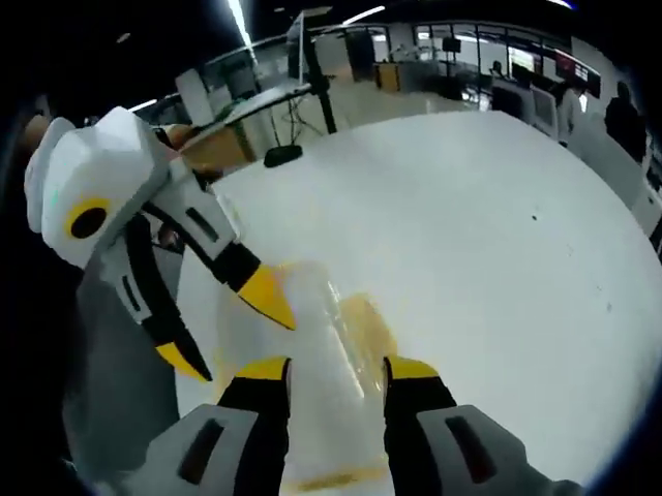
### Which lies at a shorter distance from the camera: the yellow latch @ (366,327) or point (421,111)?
The yellow latch @ (366,327)

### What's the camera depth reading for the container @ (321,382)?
186mm

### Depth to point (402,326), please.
205mm

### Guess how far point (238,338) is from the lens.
232mm

